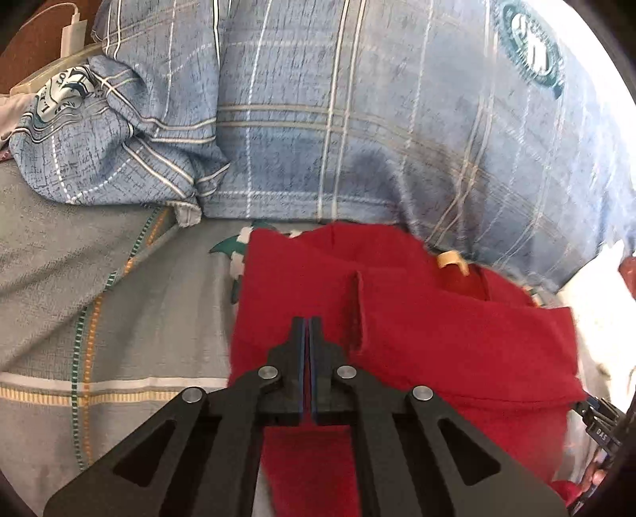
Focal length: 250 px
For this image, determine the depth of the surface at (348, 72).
About 16.6 cm.
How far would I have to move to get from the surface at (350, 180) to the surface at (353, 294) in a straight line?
About 11.8 cm, straight-line.
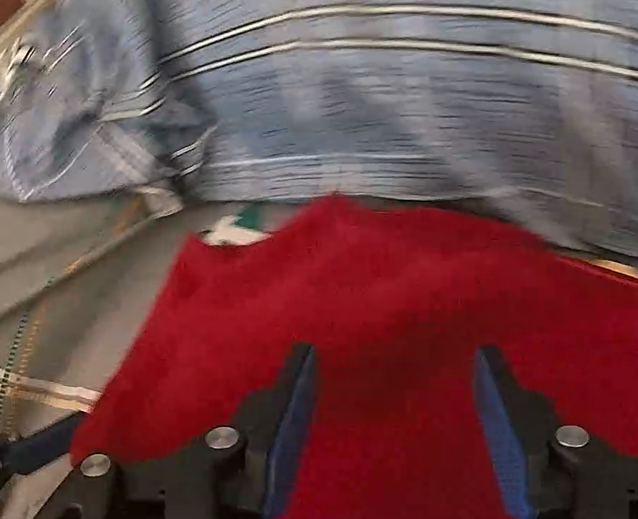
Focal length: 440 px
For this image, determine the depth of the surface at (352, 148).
About 24.1 cm.
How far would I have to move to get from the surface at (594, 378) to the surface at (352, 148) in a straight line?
About 17.1 cm, straight-line.
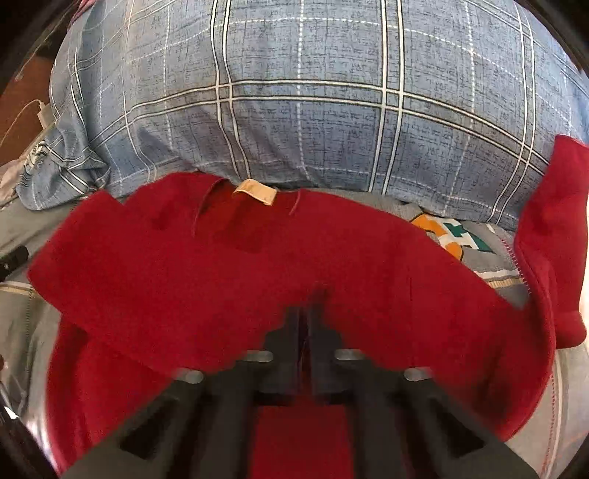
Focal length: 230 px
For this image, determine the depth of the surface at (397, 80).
About 13.6 cm.
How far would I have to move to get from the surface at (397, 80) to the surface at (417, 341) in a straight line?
About 20.0 cm, straight-line.
